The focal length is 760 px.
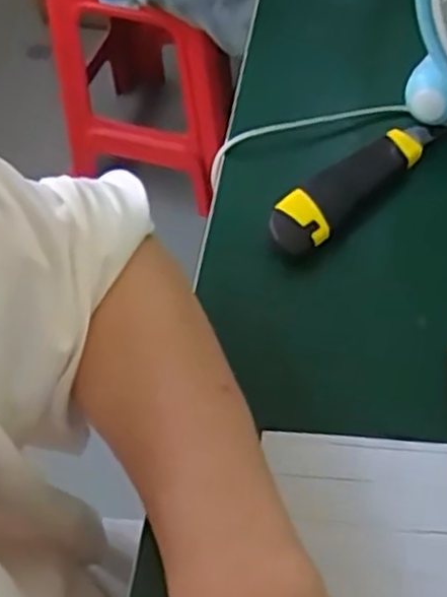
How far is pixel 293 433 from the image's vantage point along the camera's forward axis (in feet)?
1.348

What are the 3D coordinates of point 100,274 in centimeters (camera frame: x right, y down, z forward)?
(-5.3, -1.0, 34.6)

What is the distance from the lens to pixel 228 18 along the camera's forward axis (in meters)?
1.084

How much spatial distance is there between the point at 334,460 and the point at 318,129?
27.5 centimetres

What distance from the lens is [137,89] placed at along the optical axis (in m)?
1.842

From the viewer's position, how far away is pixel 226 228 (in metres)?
0.589

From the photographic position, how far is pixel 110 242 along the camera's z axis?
353 mm

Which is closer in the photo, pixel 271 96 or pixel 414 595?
pixel 414 595

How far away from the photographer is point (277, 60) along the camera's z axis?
3.125ft

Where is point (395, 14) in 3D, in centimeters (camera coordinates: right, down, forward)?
(17.9, -29.1, 77.9)

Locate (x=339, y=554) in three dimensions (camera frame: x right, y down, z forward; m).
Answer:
(0.058, 0.127, 0.366)

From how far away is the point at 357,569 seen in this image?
36.1 cm

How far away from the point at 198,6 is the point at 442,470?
883mm

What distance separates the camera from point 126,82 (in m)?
1.852

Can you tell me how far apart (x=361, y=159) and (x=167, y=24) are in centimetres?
80.9

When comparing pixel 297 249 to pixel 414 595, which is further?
pixel 297 249

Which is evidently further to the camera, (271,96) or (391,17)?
(271,96)

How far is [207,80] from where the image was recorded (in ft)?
4.449

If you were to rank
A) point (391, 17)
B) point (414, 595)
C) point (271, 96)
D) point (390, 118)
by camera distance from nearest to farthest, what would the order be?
point (414, 595) → point (390, 118) → point (391, 17) → point (271, 96)

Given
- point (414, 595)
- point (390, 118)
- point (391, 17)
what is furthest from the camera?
point (391, 17)

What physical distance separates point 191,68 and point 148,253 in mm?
1030

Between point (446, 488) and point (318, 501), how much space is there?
2.65 inches

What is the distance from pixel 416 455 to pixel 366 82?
1.987 ft
